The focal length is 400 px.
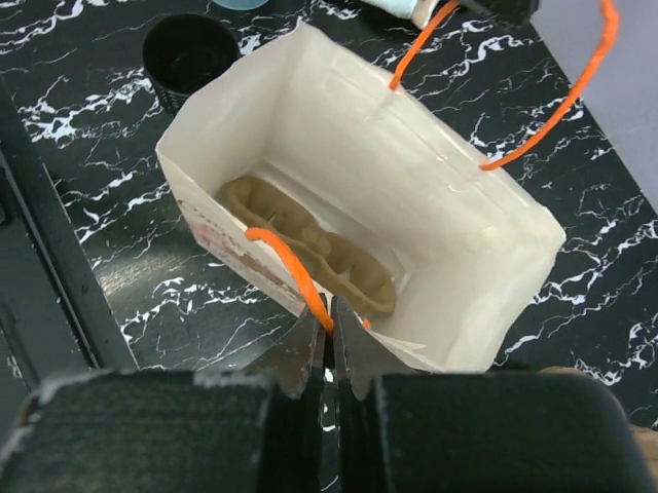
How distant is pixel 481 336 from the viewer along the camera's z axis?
244 millimetres

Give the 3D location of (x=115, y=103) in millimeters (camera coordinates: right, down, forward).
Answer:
(-271, -184, 497)

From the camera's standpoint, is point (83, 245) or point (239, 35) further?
point (239, 35)

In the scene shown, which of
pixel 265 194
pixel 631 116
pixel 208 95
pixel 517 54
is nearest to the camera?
pixel 208 95

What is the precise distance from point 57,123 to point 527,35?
0.665 meters

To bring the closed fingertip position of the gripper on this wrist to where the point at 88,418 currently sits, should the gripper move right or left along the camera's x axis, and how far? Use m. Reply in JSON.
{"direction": "left", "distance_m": 0.018}

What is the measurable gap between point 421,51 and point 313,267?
375 millimetres

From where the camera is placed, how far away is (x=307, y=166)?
1.348 feet

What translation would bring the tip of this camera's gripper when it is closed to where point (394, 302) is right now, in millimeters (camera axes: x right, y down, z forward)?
(65, 34, 269)

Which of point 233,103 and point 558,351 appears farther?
point 558,351

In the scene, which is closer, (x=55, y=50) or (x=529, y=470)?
(x=529, y=470)

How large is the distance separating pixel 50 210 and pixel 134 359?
201mm

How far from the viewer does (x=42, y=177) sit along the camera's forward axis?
469 mm

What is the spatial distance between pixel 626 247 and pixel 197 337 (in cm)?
58.2

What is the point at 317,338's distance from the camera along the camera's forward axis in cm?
10.5

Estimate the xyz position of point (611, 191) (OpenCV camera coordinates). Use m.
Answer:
(0.398, -0.085, 0.570)

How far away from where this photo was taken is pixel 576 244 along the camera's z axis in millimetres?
546

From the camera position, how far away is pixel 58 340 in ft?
1.423

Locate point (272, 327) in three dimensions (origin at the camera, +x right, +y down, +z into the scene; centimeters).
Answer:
(-7.0, 8.9, 47.1)

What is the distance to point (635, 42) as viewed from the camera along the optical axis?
1.636 feet

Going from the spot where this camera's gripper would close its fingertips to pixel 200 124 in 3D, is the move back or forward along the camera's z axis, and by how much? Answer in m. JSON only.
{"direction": "forward", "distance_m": 0.087}

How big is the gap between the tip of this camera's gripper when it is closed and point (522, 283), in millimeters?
154

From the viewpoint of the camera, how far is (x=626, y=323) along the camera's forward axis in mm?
534

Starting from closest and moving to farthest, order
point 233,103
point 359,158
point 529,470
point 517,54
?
point 529,470 → point 233,103 → point 359,158 → point 517,54

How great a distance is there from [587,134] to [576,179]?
0.253 ft

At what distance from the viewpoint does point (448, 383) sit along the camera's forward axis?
37mm

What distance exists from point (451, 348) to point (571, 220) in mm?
403
